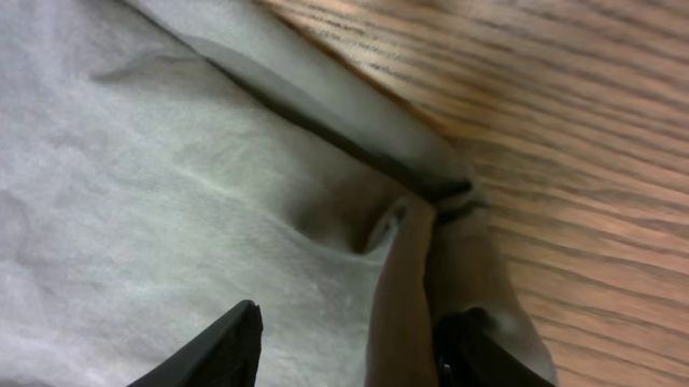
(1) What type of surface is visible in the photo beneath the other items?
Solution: It is a brown surface with a striped wood-grain pattern.
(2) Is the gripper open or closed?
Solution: It is open.
(3) What's the distance from my viewpoint to the grey fabric at [162, 161] (centimetres)? Leave out the unit.
Solution: 11.8
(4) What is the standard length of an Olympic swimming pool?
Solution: 50 metres.
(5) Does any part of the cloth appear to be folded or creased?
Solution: Yes, it does.
